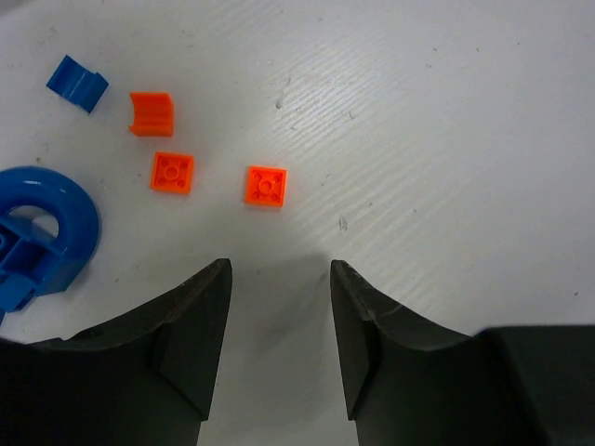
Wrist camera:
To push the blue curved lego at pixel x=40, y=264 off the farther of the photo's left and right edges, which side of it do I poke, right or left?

left

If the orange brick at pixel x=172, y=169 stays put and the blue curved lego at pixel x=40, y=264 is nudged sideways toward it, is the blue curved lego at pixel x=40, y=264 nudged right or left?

right

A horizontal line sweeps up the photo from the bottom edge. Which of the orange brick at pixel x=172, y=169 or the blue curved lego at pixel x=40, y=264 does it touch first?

the blue curved lego

